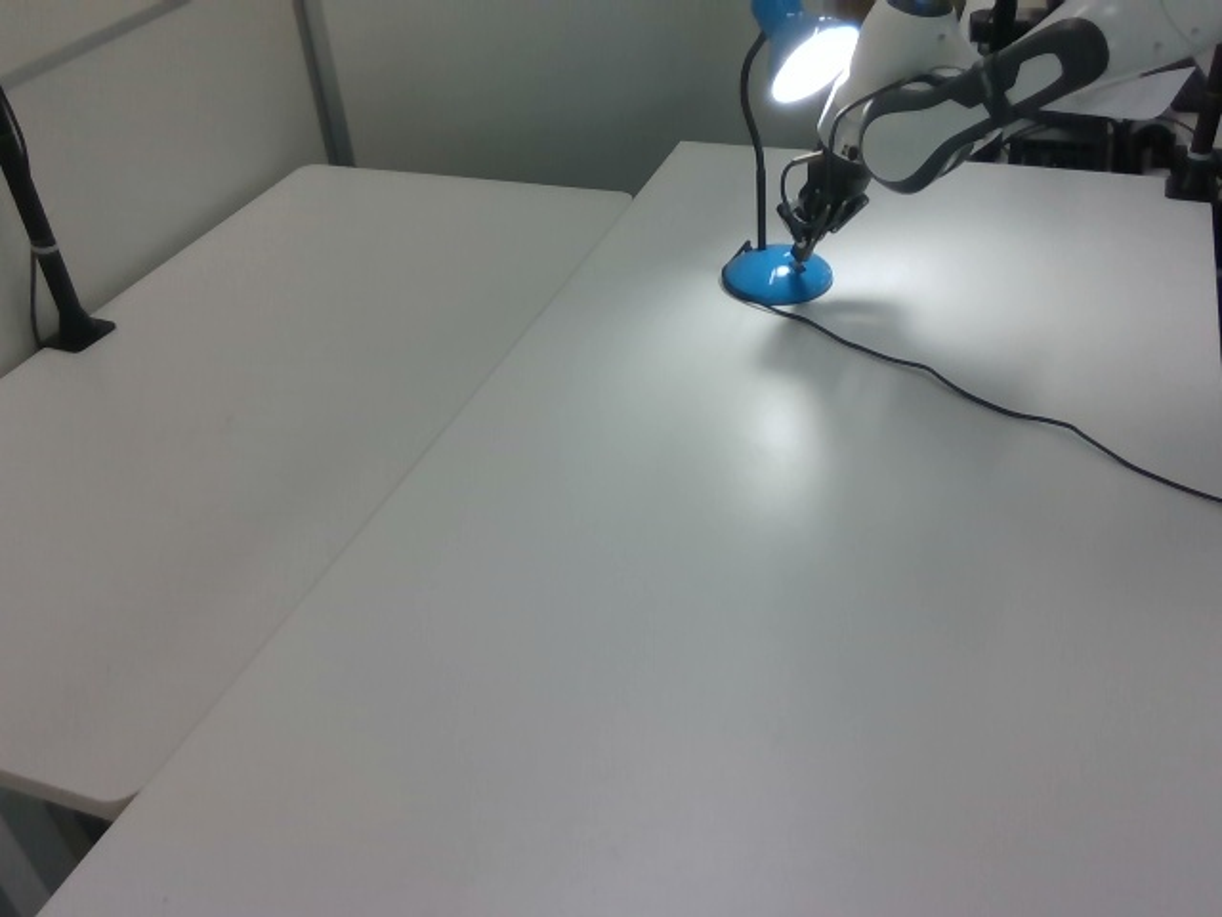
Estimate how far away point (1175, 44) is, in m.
0.989
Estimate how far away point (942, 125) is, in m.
1.100
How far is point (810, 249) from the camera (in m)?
1.441
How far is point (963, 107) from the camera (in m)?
1.081
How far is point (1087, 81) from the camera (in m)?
1.019
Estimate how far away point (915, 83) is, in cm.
115.8
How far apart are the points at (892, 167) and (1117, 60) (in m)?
0.220
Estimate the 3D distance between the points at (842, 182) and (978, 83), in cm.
26.7
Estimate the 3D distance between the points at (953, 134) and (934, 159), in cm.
3.2
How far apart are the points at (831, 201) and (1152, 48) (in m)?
0.433
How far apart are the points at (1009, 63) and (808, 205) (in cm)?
34.6
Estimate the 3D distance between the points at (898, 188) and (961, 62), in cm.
14.1
